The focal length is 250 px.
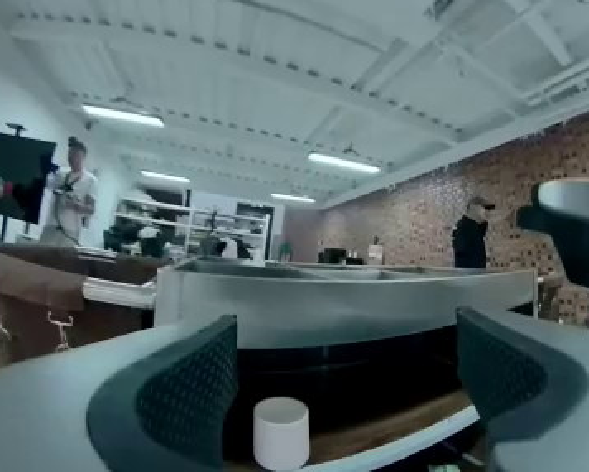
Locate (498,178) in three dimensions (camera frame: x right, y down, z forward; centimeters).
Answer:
(242.7, -62.2, 230.2)

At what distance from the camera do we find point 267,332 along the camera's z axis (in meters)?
0.30

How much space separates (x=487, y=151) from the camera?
8.092 feet

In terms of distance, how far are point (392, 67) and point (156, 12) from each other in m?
2.31

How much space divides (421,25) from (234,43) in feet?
5.72

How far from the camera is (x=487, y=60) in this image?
1.46 meters

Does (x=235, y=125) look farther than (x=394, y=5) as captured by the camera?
Yes

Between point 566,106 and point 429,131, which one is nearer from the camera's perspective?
point 566,106

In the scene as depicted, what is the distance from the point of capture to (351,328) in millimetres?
320

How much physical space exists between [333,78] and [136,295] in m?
2.75

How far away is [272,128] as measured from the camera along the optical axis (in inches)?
147.17

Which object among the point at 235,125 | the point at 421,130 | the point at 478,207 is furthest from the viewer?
the point at 235,125

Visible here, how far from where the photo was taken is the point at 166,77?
263.3 cm

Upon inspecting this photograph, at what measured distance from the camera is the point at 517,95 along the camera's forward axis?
151.5 cm

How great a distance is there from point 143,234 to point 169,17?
4217mm

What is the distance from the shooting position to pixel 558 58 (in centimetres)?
100.8

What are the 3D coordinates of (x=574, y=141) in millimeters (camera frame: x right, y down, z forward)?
(2689, -808, 1360)

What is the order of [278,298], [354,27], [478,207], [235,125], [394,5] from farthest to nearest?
[235,125]
[478,207]
[354,27]
[394,5]
[278,298]

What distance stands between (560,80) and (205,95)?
13.222ft

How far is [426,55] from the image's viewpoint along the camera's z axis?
1.67 m

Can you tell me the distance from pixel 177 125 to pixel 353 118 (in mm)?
2746

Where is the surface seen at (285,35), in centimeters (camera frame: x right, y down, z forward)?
(-16.2, -175.3, 181.1)

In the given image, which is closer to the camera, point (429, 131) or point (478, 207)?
point (478, 207)
